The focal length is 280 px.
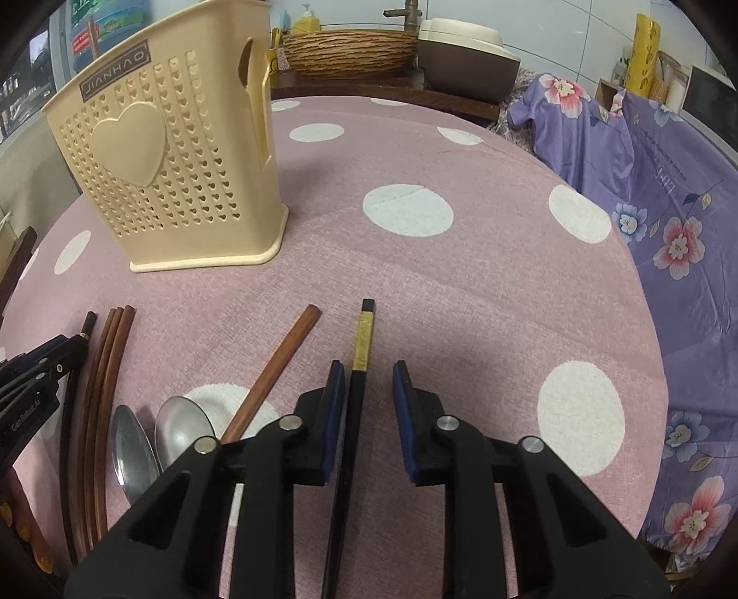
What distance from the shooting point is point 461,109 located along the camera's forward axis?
507mm

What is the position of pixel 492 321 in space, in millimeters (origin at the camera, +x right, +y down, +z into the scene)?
(71, 13, 150)

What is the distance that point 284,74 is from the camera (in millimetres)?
690

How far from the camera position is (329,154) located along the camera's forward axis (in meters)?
0.267

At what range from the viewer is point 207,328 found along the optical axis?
0.143 m

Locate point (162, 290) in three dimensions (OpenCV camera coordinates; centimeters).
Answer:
(-14.2, -0.5, 15.9)

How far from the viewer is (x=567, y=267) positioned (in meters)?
0.178

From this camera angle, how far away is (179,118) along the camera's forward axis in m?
0.089

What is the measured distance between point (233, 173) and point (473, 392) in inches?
6.35

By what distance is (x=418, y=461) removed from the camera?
66 millimetres

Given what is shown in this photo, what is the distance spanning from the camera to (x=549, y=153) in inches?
18.62

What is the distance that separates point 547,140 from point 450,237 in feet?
1.744

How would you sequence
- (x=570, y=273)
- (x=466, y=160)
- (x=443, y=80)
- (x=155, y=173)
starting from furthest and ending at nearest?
(x=443, y=80) > (x=466, y=160) > (x=570, y=273) > (x=155, y=173)

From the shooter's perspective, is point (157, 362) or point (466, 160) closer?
point (157, 362)

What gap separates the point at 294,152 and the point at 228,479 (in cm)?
30.0

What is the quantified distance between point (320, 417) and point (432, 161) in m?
0.264

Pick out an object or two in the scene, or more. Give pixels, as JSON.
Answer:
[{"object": "woven wicker basket", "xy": [351, 51]}, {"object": "purple floral sheet", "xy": [646, 194]}, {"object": "raised heart", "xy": [132, 144]}]

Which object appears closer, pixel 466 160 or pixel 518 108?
pixel 466 160
